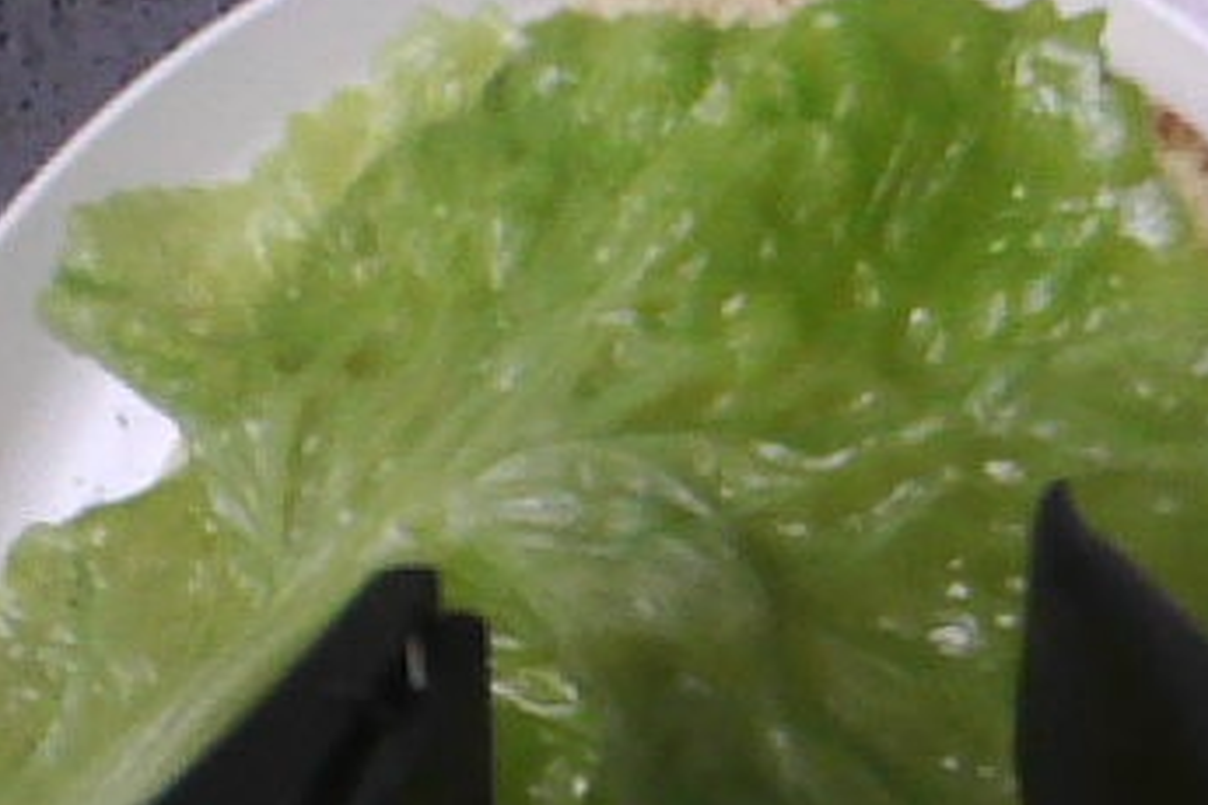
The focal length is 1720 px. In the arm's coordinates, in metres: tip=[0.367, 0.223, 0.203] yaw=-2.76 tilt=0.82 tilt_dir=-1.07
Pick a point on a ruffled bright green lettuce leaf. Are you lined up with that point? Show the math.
Ruffled bright green lettuce leaf: pixel (702, 337)
Where the gripper would land if it went straight down: (813, 764)
Offset right in the image: about -0.009 m
Offset up in the image: about 0.040 m
Image right, in the arm's axes = (cos(yaw), sin(yaw)) = (cos(-2.76), sin(-2.76)) = (-0.928, -0.372)
Image up, in the arm's axes = (-sin(yaw), cos(yaw)) = (0.372, -0.928)
Move = offset right * image right + offset up * image up = -0.009 * (-0.928, -0.372) + 0.040 * (0.372, -0.928) = (0.023, -0.034) m
Target = tip + move = (0.367, 0.223) + (0.023, -0.034) = (0.390, 0.189) m
Length of the move = sqrt(0.023^2 + (-0.034)^2) = 0.041 m
Lined up (within 0.02 m)? 0.041 >= 0.02, so no
